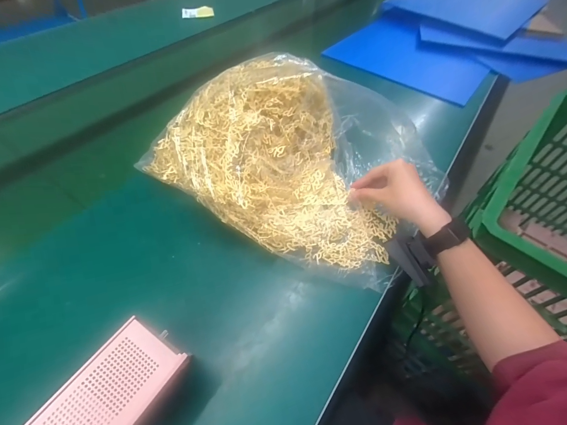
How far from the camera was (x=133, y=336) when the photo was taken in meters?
0.21

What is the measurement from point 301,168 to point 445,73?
625 mm

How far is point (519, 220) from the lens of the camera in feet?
2.33

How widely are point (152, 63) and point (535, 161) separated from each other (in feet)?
3.52

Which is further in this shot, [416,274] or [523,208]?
[523,208]

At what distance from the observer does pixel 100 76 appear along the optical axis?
76.5cm

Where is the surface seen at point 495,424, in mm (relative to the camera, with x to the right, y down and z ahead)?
(200, 200, 251)

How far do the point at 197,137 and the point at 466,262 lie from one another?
376 mm

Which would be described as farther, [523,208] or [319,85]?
[523,208]

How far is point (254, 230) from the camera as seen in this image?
37.4 centimetres

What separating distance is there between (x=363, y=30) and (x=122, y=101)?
81.4 centimetres

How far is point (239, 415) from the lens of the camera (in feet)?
1.38

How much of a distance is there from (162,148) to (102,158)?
224 mm

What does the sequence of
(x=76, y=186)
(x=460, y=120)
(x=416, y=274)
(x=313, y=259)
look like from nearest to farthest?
(x=416, y=274) < (x=313, y=259) < (x=76, y=186) < (x=460, y=120)

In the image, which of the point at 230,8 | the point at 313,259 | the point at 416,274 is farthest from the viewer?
the point at 230,8

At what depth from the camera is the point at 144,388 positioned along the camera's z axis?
19.8 centimetres

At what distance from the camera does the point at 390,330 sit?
25.87 inches

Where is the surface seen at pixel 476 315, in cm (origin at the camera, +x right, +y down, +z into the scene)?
(22.5, 12.0, 31.0)

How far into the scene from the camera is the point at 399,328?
634 mm

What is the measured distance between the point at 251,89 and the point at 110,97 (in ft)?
2.10

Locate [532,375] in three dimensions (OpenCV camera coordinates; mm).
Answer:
(237, 156, 254)

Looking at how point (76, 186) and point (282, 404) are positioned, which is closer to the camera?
point (282, 404)

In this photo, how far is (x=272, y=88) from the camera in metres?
0.39
